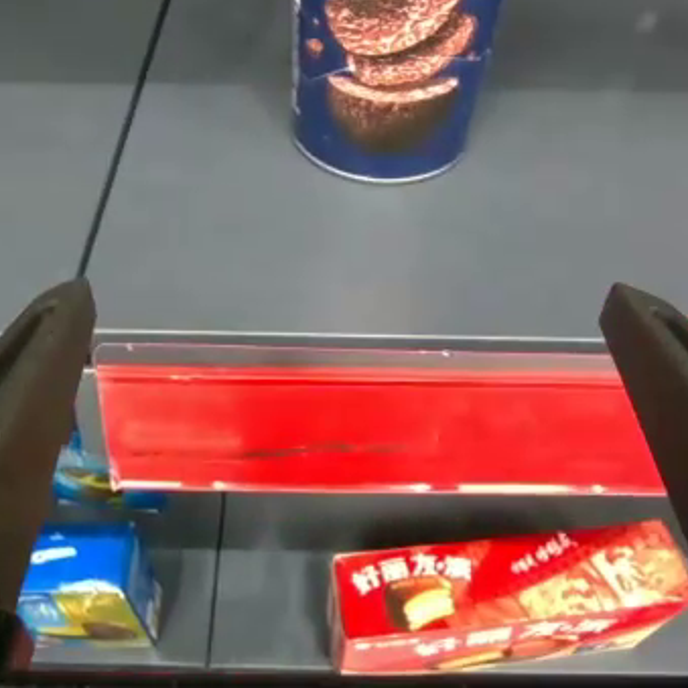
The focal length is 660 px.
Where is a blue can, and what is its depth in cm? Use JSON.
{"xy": [396, 17], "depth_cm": 19.0}
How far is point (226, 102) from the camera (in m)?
0.26
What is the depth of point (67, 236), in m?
0.22
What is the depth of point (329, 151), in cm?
22.8
